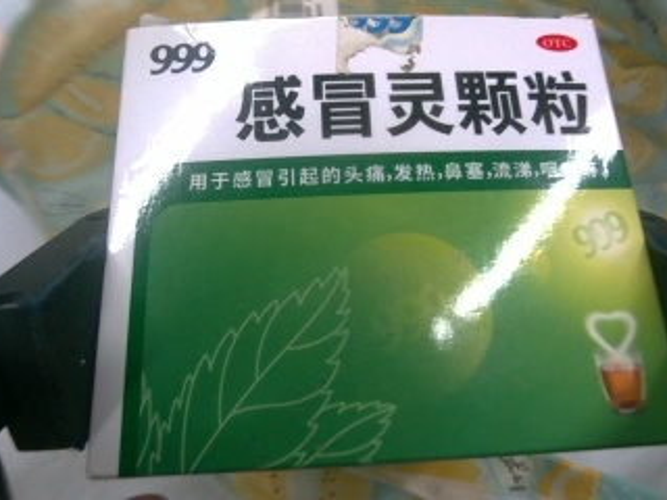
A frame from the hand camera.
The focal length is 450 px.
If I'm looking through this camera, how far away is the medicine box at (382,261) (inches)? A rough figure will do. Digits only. 3
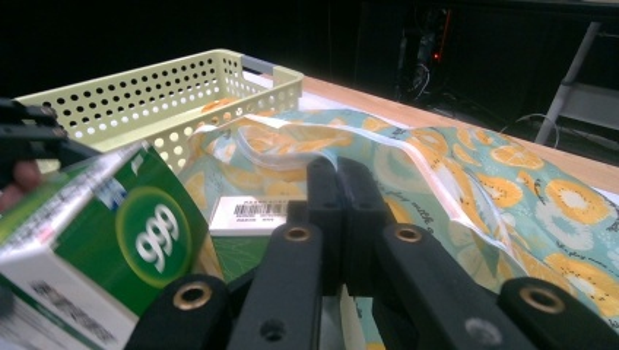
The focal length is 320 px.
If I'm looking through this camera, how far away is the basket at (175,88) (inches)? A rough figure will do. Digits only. 19
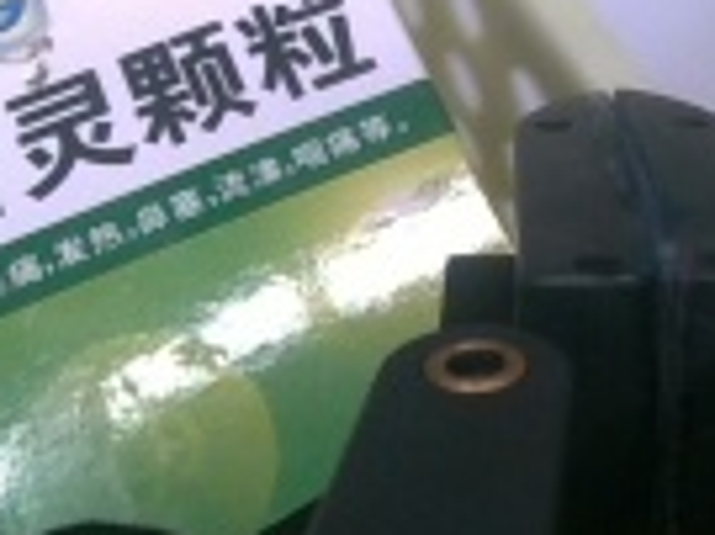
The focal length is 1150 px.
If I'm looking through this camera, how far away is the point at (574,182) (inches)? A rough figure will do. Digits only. 4
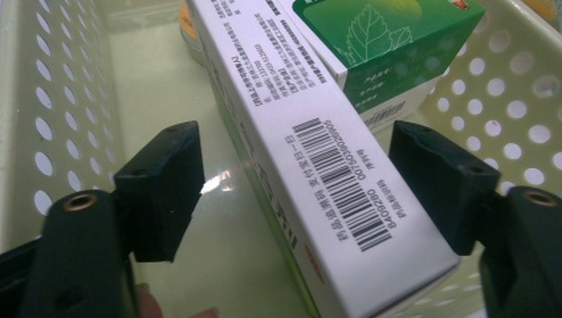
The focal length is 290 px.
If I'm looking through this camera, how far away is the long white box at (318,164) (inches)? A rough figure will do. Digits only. 3
